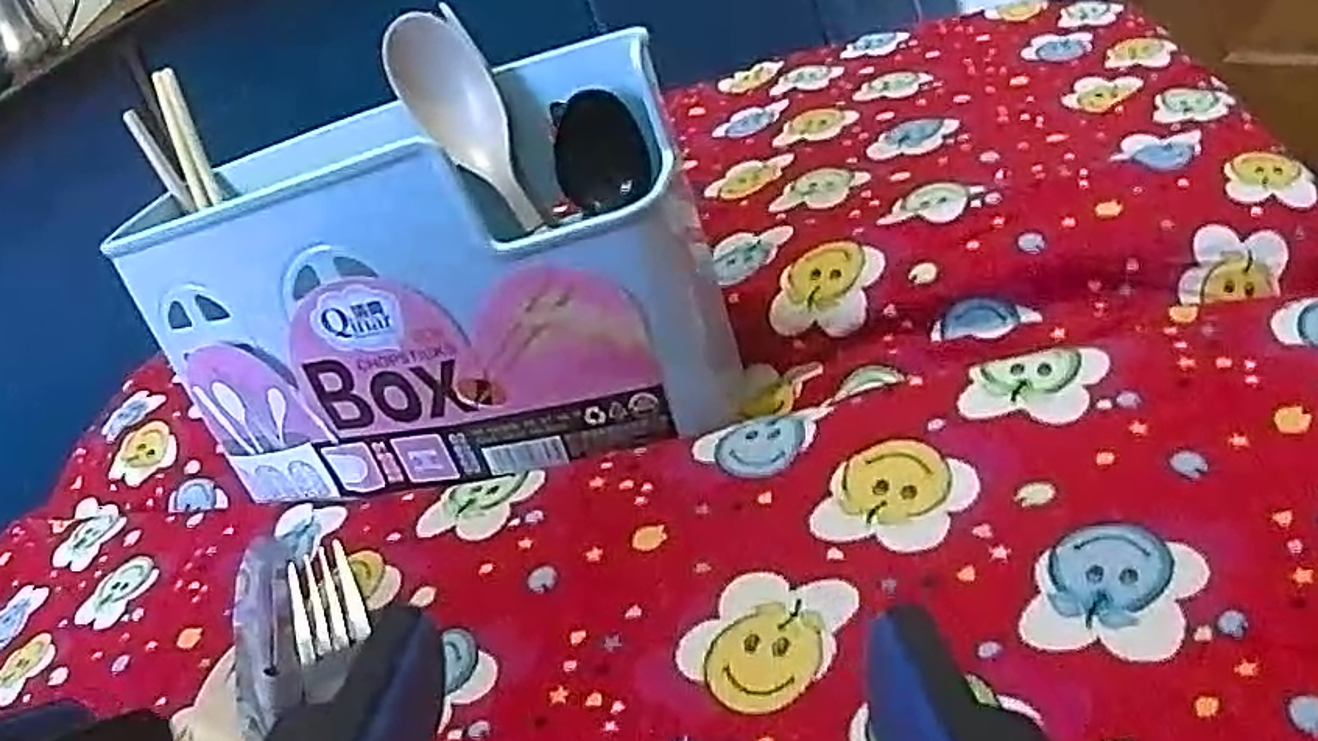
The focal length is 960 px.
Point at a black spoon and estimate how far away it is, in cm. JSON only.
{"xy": [599, 147], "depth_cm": 28.6}
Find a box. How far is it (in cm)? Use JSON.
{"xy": [365, 330], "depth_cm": 27.3}
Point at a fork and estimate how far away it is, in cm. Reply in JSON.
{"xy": [331, 618], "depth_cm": 25.9}
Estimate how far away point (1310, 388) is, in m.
0.19
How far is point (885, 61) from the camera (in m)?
0.48
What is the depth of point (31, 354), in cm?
66.8
